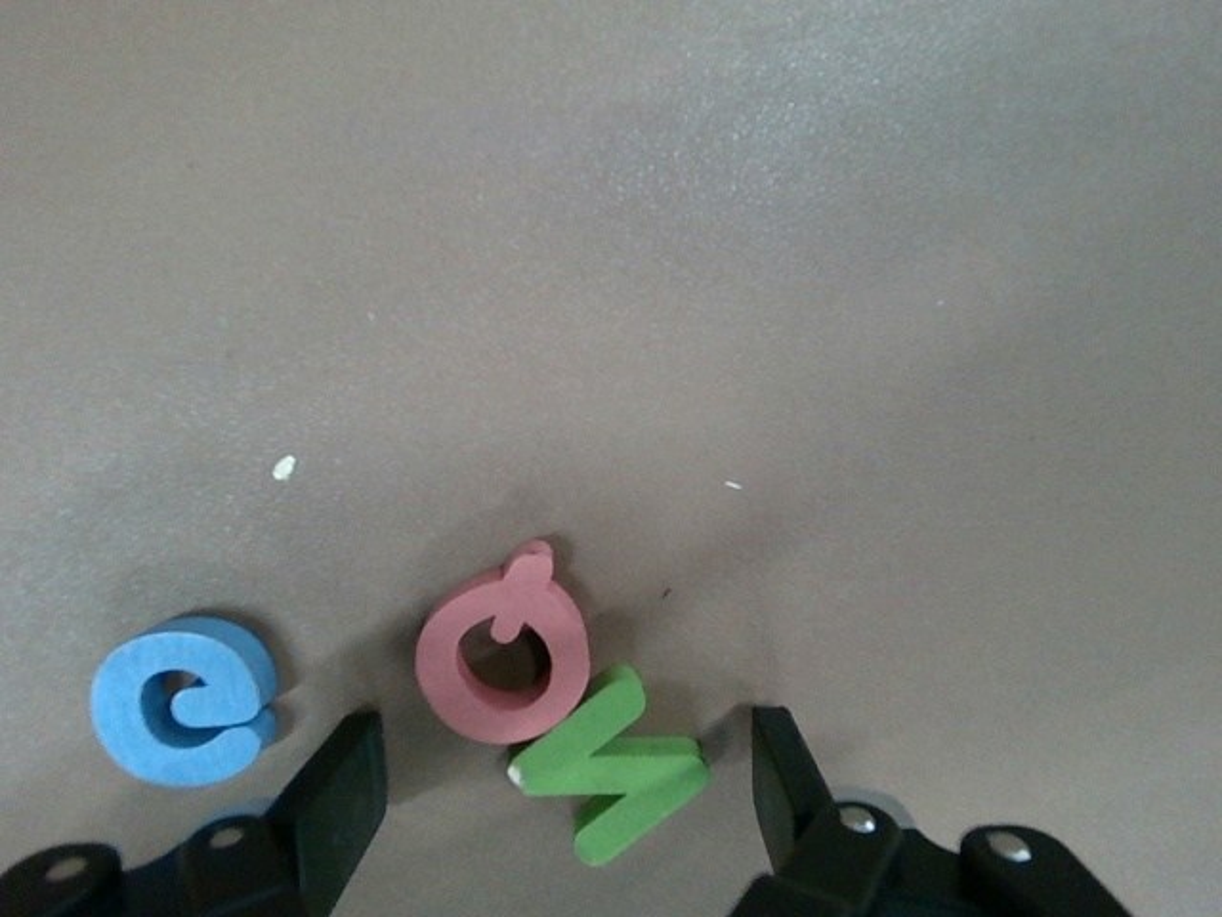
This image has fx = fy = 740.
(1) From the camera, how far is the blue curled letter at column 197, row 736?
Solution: 141 millimetres.
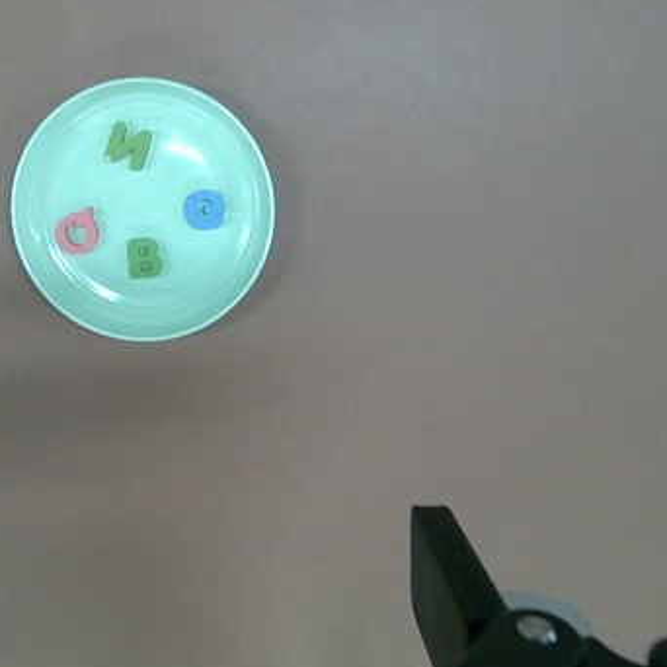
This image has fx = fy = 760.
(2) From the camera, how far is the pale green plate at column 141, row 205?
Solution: 588 millimetres.
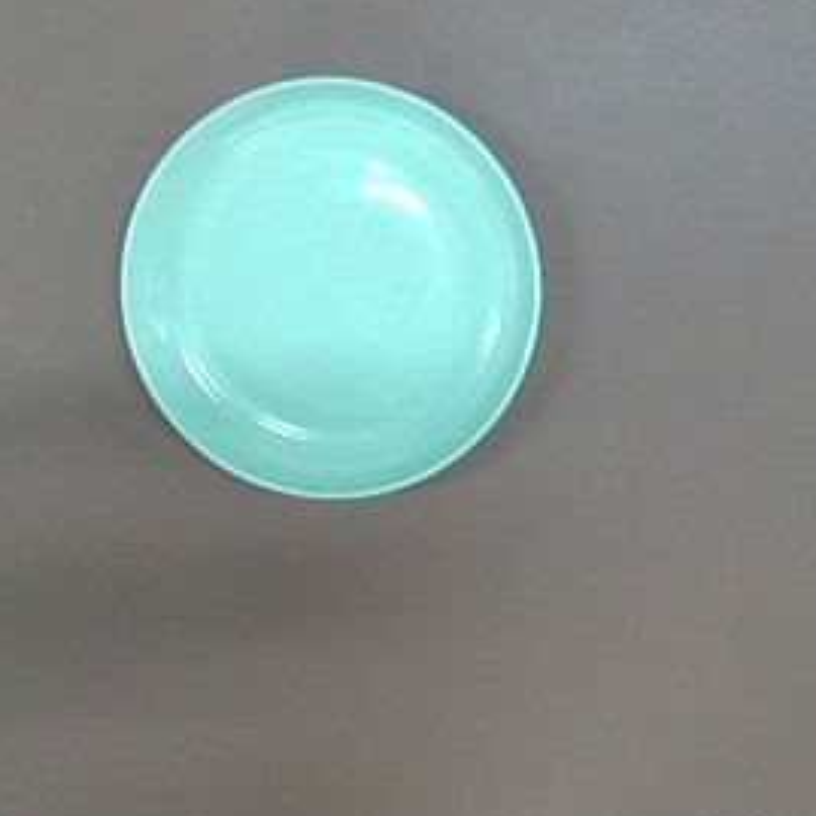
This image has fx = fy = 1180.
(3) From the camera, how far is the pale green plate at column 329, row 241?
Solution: 569 millimetres.
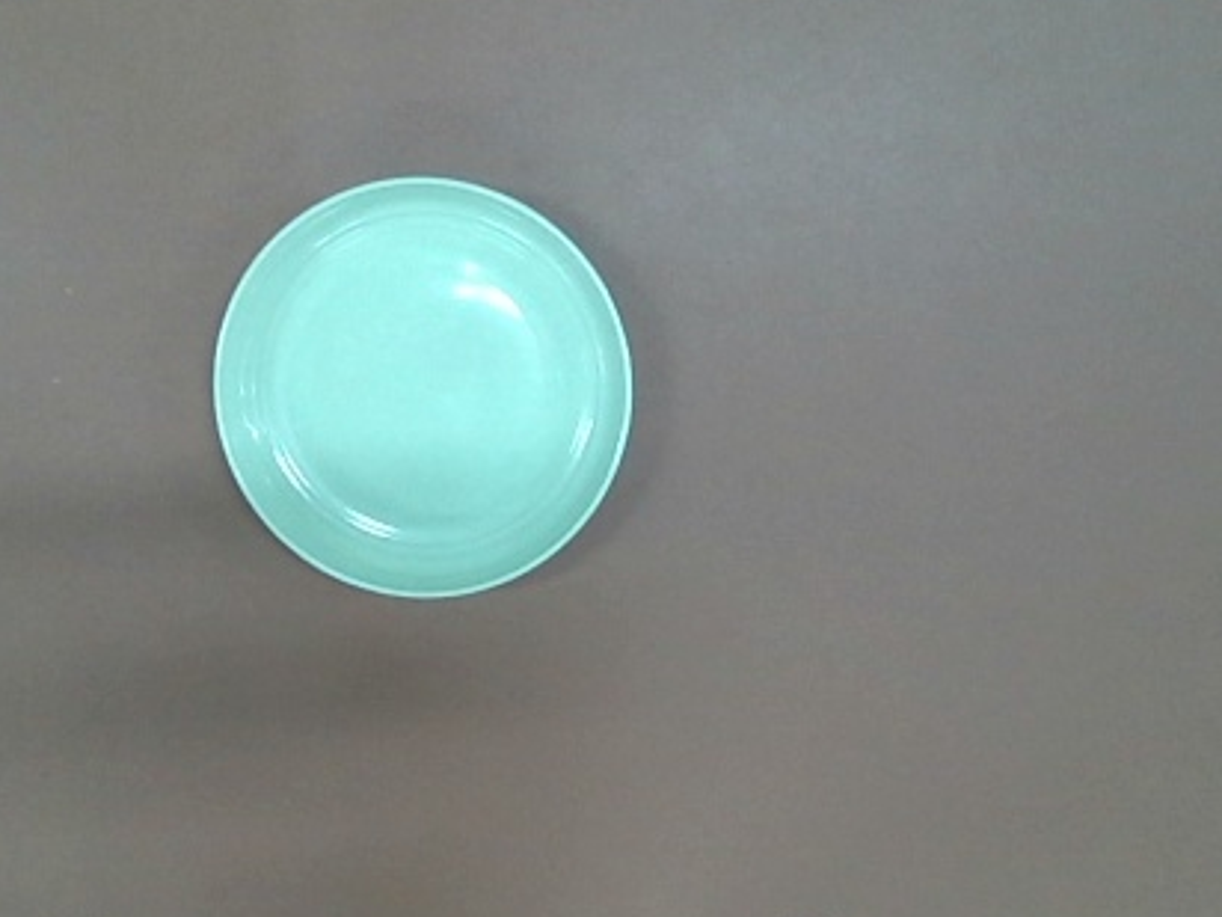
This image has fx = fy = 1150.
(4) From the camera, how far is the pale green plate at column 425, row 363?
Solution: 562 millimetres.
